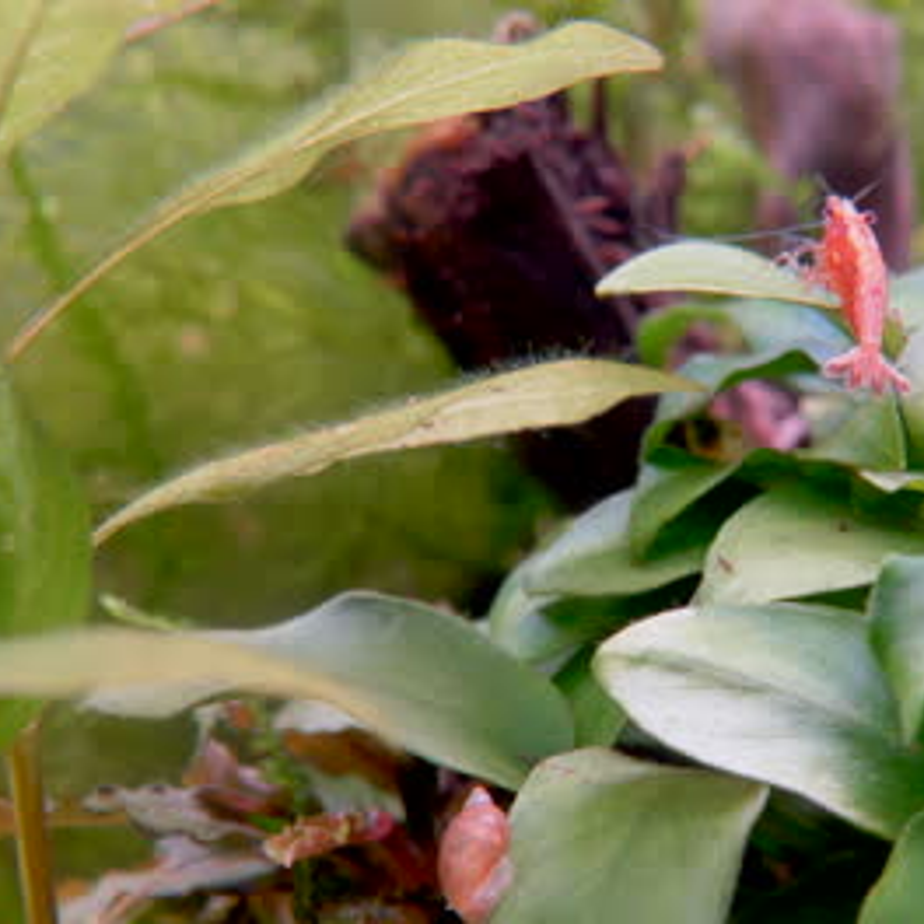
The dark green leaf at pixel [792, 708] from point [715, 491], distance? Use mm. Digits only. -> 42
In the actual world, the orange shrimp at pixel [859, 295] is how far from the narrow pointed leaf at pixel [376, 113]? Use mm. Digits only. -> 51
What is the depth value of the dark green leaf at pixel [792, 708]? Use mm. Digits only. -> 130
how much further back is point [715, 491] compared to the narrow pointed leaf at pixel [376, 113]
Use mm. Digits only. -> 24
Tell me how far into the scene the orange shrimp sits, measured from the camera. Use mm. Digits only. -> 161
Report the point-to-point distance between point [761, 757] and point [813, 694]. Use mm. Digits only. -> 8
